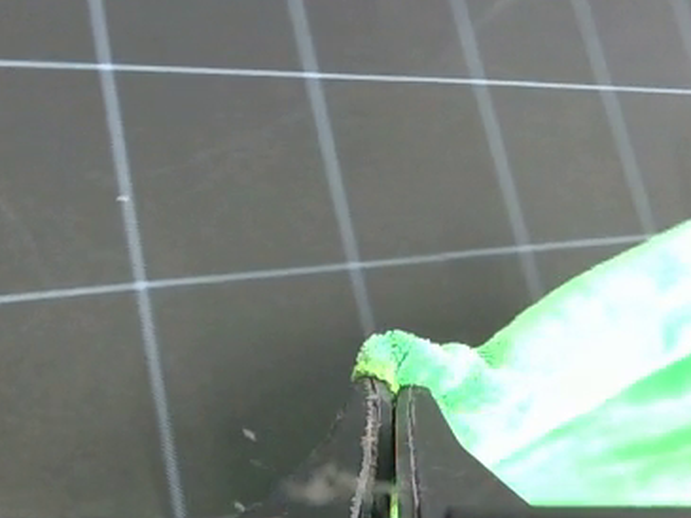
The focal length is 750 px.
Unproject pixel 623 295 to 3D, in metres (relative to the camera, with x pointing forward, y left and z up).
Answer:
(0.182, -0.070, -0.009)

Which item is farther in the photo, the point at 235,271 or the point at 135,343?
the point at 235,271

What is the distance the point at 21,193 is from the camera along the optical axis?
33.0cm

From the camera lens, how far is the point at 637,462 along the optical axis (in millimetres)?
175

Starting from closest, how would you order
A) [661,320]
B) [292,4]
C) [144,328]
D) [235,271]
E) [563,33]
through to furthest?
[661,320] → [144,328] → [235,271] → [292,4] → [563,33]

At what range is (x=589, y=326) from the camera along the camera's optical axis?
17.5cm

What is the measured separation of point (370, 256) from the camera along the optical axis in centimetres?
38.4

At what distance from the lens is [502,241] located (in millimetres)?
419

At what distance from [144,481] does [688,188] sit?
39.5 centimetres

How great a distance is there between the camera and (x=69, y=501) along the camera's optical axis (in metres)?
0.295

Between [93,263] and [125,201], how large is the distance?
33 mm

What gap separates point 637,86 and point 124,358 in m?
0.387

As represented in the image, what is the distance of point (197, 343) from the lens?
0.336m

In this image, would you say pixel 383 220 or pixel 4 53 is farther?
pixel 383 220

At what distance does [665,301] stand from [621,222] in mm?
298

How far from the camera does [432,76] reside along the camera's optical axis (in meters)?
0.440

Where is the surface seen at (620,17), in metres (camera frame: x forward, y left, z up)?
(0.526, -0.196, 0.172)

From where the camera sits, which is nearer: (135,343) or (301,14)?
(135,343)

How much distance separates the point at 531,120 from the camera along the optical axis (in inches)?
18.07

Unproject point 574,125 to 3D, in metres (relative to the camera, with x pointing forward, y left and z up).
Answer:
(0.472, -0.147, 0.086)

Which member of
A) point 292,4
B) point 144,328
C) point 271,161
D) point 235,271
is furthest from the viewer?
point 292,4

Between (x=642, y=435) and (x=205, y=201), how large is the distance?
0.797 ft

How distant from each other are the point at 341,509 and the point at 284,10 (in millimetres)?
372
